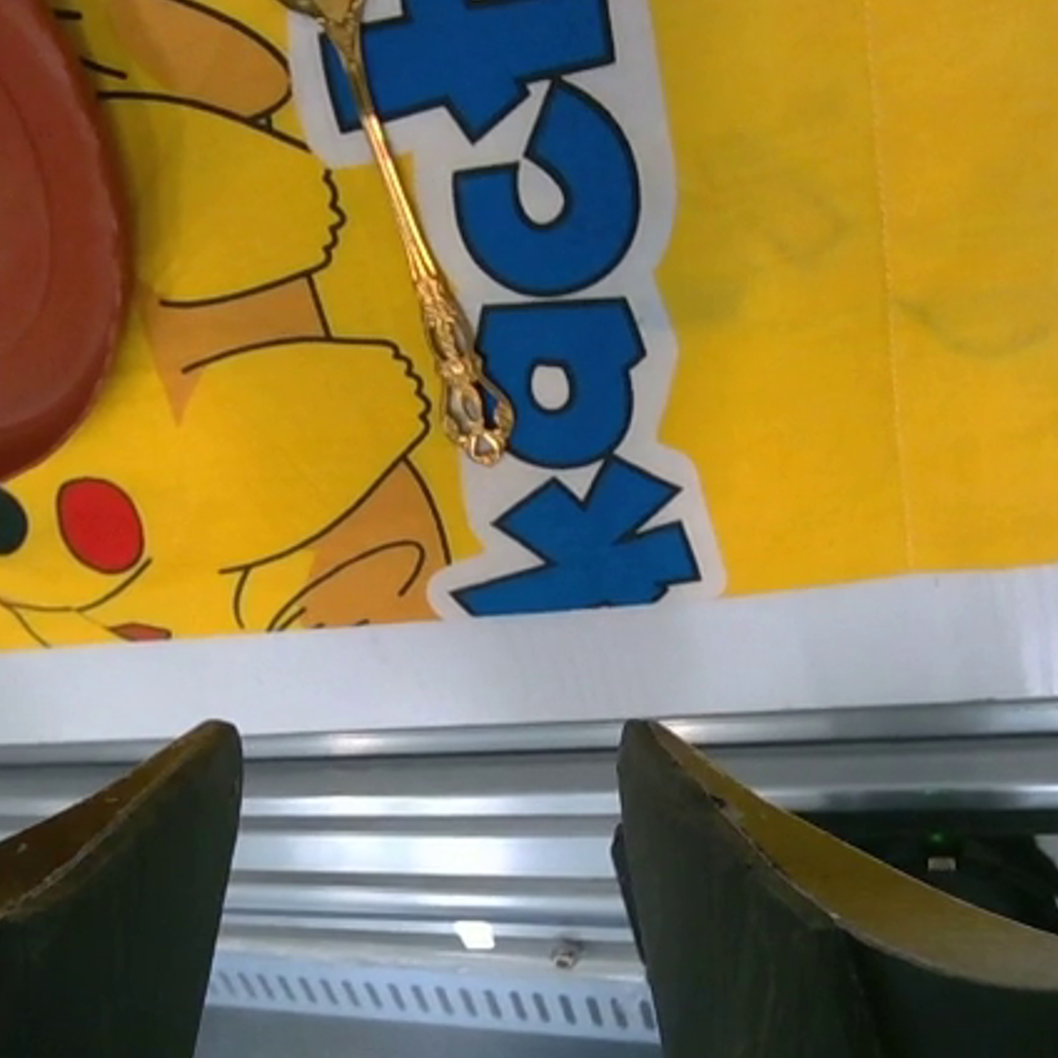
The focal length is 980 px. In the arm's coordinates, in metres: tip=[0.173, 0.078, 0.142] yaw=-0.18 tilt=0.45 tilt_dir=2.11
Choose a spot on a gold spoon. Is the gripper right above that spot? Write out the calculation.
Gold spoon: pixel (482, 437)
Going straight down, the gripper lands at: (586, 429)
Error right in the image ≈ -0.028 m
Error up in the image ≈ -0.005 m
Image right, in the arm's axes = (cos(yaw), sin(yaw)) = (cos(-0.18), sin(-0.18)) = (0.984, -0.179)
Image up, in the arm's axes = (-sin(yaw), cos(yaw)) = (0.179, 0.984)
Move = error right · image right + error up · image up = -0.028 · (0.984, -0.179) + (-0.005) · (0.179, 0.984) = (-0.028, 0.000) m
Target = tip + move = (0.173, 0.078) + (-0.028, 0.000) = (0.145, 0.078) m
Distance to move = √((-0.028)² + 0.000²) = 0.028 m
Lined up (within 0.02 m)? 0.028 ≥ 0.02, so no
